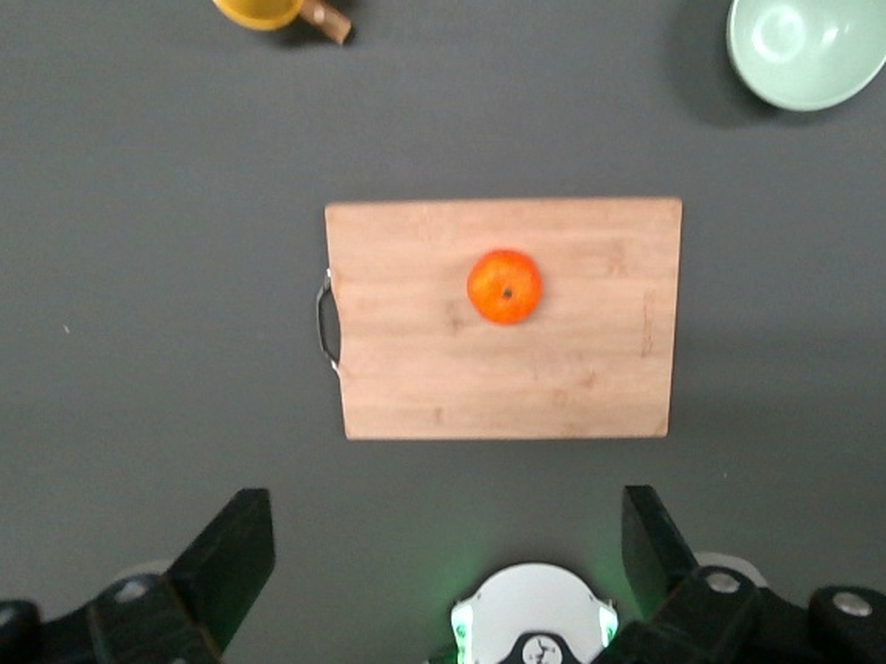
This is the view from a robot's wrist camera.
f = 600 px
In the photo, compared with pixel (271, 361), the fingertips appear lower.
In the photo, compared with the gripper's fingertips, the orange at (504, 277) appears higher.
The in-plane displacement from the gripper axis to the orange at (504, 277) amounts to 2 centimeters right and 5 centimeters up.
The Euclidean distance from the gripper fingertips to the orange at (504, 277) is 36 centimeters.
